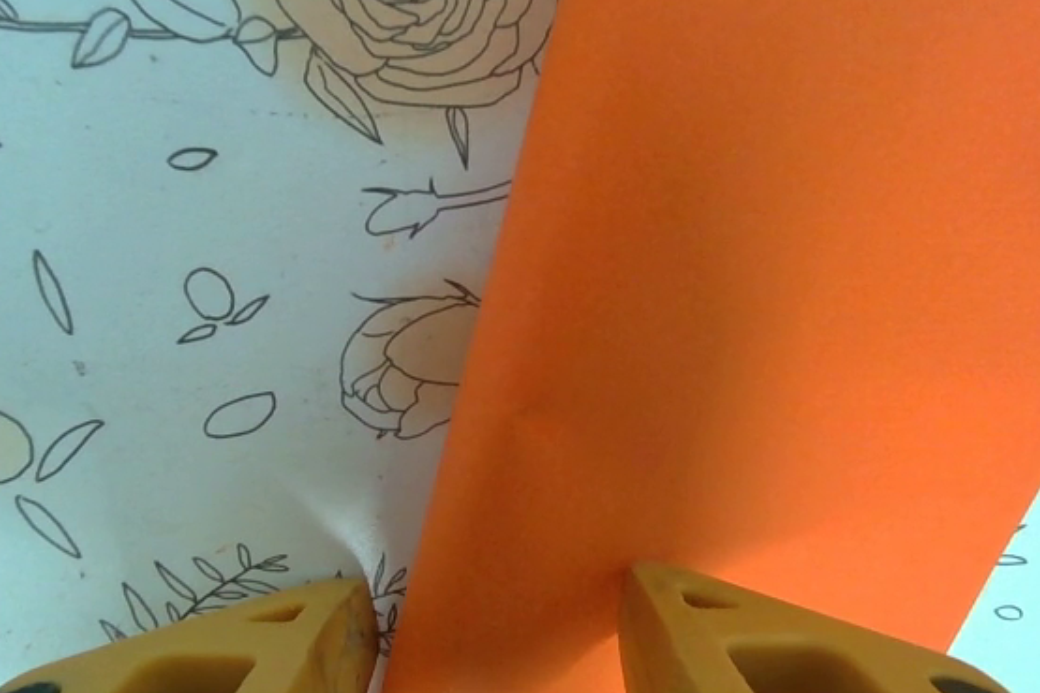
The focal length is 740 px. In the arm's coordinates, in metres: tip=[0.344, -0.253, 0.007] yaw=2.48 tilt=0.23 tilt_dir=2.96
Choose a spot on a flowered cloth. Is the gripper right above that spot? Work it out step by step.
Flowered cloth: pixel (287, 525)
Spot straight below the gripper: (488, 602)
Error right in the image ≈ -0.024 m
Error up in the image ≈ 0.014 m
Image right, in the arm's axes = (cos(yaw), sin(yaw)) = (cos(2.48), sin(2.48)) = (-0.789, 0.614)
Image up, in the arm's axes = (-sin(yaw), cos(yaw)) = (-0.614, -0.789)
Move = error right * image right + error up * image up = -0.024 * (-0.789, 0.614) + 0.014 * (-0.614, -0.789) = (0.010, -0.026) m
Goal = tip + move = (0.344, -0.253) + (0.010, -0.026) = (0.354, -0.279) m
Length of the move = sqrt(0.010^2 + (-0.026)^2) = 0.028 m
Lined up (within 0.02 m)? 0.028 >= 0.02, so no
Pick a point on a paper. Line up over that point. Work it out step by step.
Paper: pixel (761, 251)
Spot straight below the gripper: (488, 602)
Error right in the image ≈ 0.032 m
Error up in the image ≈ 0.044 m
Image right, in the arm's axes = (cos(yaw), sin(yaw)) = (cos(2.48), sin(2.48)) = (-0.789, 0.614)
Image up, in the arm's axes = (-sin(yaw), cos(yaw)) = (-0.614, -0.789)
Move = error right * image right + error up * image up = 0.032 * (-0.789, 0.614) + 0.044 * (-0.614, -0.789) = (-0.052, -0.015) m
Goal = tip + move = (0.344, -0.253) + (-0.052, -0.015) = (0.292, -0.268) m
Length of the move = sqrt((-0.052)^2 + (-0.015)^2) = 0.054 m
Lined up before moving (within 0.02 m)? 0.054 >= 0.02, so no
